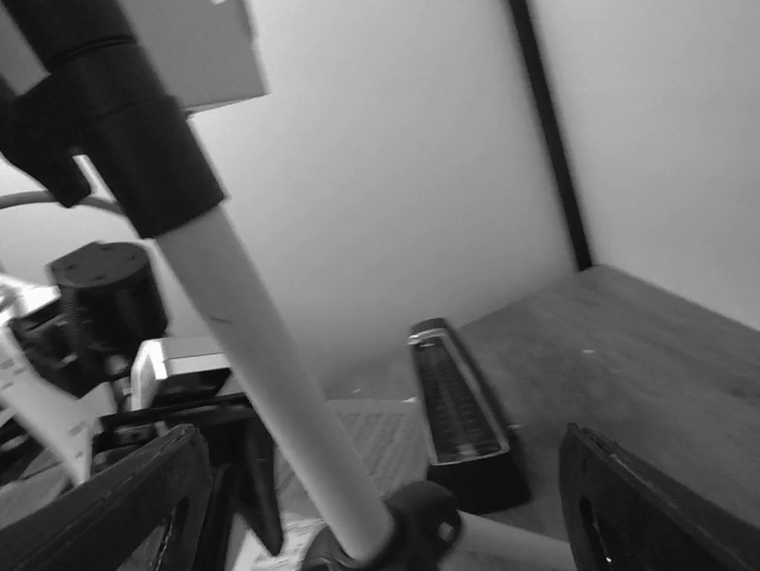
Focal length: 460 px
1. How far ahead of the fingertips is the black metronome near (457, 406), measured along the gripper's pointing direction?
About 11.8 inches
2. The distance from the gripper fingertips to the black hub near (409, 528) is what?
About 3.2 inches
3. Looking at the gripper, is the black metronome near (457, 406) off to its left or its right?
Right
